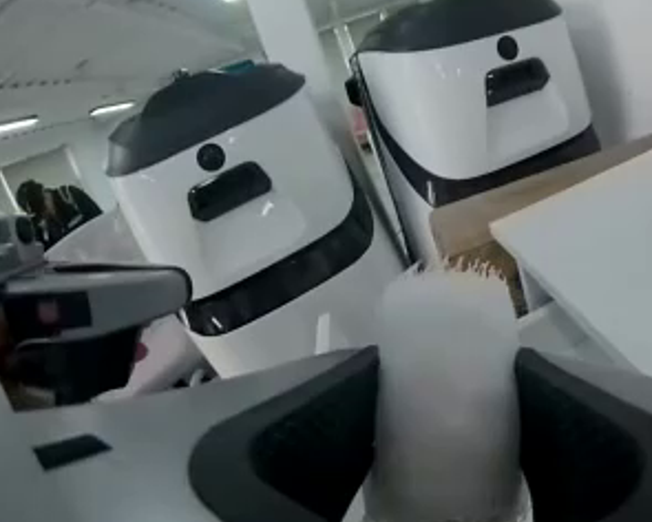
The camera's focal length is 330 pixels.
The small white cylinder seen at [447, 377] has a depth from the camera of 9 centimetres.
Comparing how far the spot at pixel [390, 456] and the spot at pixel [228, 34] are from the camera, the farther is the spot at pixel [228, 34].
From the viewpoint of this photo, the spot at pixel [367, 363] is 10 centimetres away.
